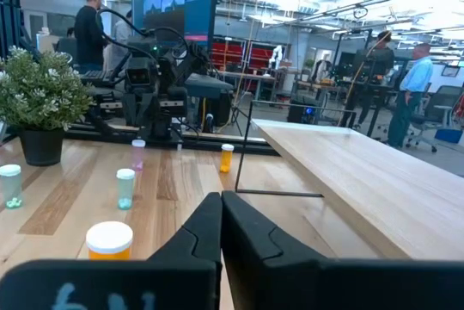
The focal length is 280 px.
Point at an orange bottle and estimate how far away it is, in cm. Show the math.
Pixel: (111, 239)
Edge pixels: (85, 240), (132, 240)
Apparent size = 132 - 85 = 47 px
Actual size: about 4.5 cm
Depth = focal length * actual size / apparent size = 280 * 4.5 / 47 = 26.8 cm
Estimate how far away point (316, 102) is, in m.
4.157
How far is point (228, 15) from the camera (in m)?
4.144
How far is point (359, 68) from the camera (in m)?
3.839
